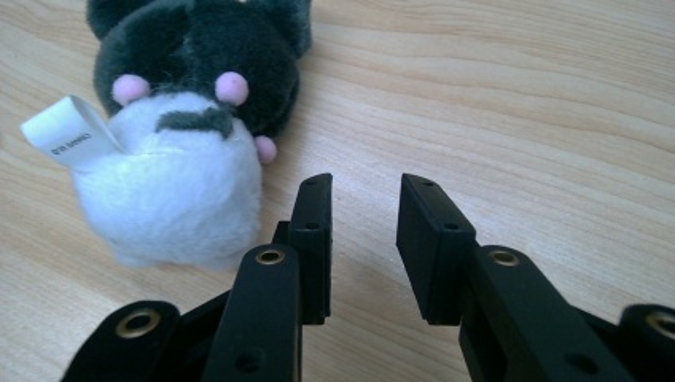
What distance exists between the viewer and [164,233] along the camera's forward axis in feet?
0.300

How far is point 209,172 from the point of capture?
0.092 meters

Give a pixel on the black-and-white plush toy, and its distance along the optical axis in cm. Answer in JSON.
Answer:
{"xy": [188, 136], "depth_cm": 9.3}

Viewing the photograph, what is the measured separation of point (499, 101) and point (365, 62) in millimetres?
65

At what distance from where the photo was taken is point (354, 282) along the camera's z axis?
127 millimetres

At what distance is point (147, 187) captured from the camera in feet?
0.286

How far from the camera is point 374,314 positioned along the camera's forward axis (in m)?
0.123

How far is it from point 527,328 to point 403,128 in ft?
0.364

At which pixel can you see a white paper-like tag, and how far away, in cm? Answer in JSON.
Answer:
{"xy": [69, 136], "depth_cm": 8.1}

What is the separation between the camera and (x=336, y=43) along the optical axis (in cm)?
17.2

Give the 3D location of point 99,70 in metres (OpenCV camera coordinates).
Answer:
(-0.078, -0.040, 0.113)

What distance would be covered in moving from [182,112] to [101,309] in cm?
8.2

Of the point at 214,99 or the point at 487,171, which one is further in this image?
the point at 487,171

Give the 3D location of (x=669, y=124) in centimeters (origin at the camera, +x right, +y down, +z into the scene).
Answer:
(14.8, -3.0, 15.3)

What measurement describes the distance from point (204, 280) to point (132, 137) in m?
0.061

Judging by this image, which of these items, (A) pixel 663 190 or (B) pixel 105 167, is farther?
(A) pixel 663 190

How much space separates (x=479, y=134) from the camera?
15.1 cm

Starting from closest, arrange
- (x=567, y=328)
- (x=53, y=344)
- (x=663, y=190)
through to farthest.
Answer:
(x=567, y=328) → (x=53, y=344) → (x=663, y=190)

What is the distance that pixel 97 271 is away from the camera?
0.129 meters
